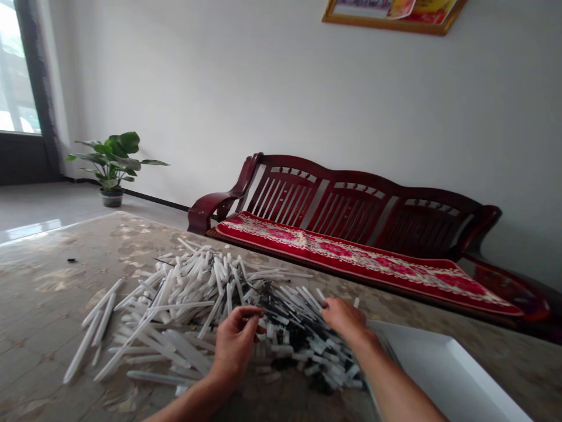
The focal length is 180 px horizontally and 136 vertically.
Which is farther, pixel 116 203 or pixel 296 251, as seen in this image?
pixel 116 203

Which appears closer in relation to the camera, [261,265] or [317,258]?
[261,265]

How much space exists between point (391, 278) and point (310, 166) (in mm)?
1034

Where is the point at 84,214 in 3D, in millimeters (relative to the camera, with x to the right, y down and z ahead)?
(-1845, 42, 1562)

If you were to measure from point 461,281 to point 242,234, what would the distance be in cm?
137.5

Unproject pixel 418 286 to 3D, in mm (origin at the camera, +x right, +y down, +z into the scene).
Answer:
(687, 506, 1007)

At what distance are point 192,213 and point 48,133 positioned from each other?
2047 millimetres

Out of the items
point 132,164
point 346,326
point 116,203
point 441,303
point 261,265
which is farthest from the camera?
point 116,203

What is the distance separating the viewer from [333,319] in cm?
39.4

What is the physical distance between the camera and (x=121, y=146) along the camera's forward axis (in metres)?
1.353

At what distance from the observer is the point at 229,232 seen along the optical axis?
0.984 metres

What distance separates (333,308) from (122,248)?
606 millimetres

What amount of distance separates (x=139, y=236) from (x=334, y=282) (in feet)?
2.257

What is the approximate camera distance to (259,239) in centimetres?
98.0

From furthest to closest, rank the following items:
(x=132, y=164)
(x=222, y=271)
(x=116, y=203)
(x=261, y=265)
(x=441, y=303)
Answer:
1. (x=116, y=203)
2. (x=132, y=164)
3. (x=441, y=303)
4. (x=261, y=265)
5. (x=222, y=271)

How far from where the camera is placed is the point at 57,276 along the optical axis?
0.378m

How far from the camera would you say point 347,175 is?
1392mm

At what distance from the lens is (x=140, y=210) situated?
162.0 centimetres

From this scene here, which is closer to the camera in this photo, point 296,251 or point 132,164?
point 296,251

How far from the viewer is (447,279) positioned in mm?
1233

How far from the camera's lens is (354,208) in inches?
55.74

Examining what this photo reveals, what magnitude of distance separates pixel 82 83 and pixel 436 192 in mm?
3046

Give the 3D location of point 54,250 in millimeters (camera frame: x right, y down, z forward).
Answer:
(-607, 141, 441)
